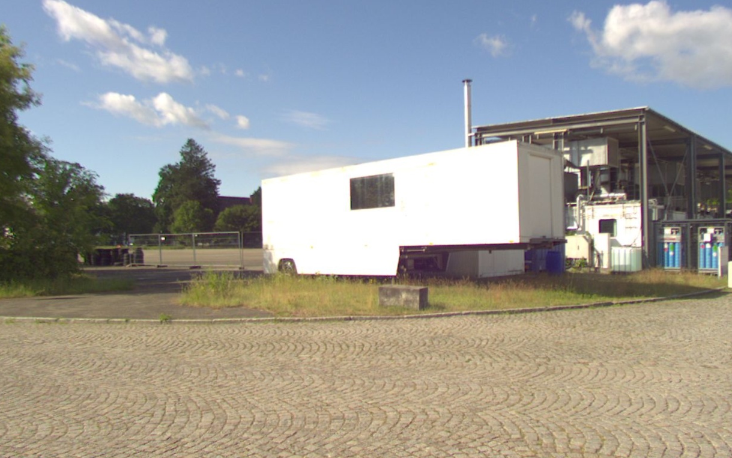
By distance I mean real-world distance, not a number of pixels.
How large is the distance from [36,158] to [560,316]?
17.5 meters

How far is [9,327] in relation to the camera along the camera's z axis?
11838 millimetres

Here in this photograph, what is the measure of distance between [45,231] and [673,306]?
1831 centimetres

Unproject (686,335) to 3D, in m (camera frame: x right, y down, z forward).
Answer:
(5.38, 1.73, 9.97)

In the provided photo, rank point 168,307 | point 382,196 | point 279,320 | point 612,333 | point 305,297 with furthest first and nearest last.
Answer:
point 382,196, point 305,297, point 168,307, point 279,320, point 612,333

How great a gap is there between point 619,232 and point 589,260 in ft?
5.63

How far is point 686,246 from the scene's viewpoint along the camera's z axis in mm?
25087

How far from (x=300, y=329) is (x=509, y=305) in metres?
5.02

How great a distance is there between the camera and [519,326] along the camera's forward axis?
1121cm

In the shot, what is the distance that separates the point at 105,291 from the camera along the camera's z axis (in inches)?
765

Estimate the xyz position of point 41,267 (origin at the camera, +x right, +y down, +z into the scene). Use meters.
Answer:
(-10.52, 1.20, 19.54)

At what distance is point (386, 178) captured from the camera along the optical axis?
1975 cm

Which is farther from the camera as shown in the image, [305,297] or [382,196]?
[382,196]

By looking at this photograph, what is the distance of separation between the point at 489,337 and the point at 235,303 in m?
6.51

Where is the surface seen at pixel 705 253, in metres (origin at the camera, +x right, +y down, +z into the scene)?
(13.78, 0.98, 24.16)

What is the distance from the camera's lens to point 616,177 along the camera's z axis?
3389 cm

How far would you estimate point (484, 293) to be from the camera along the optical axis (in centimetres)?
1535

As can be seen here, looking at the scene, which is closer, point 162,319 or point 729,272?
point 162,319

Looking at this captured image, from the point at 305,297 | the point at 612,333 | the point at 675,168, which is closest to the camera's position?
the point at 612,333

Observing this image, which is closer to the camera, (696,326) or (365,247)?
(696,326)

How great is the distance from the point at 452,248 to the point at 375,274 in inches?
99.6

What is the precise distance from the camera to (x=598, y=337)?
32.5 ft

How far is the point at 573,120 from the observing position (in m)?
28.0
